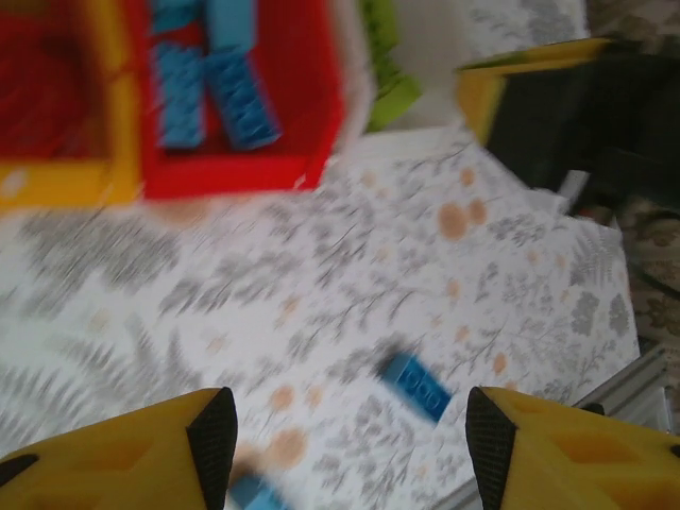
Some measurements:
**Question:** Is point (513, 193) nearer than 100 centimetres to the camera or not?
**Answer:** Yes.

**Question:** What distance is there between the yellow-orange container at (64, 186) and point (626, 298)? In cm, please. Reply in plain English.
**Answer:** I get 68.8 centimetres.

**Question:** How much extra depth does point (626, 298) have over the yellow-orange container at (64, 186)? In cm, please. Reply in plain English.
**Answer:** 38.7 centimetres farther.

**Question:** how much behind point (610, 119) is point (129, 329)
In cm, please. Reply in plain English.
**Answer:** Estimated 8.5 centimetres.

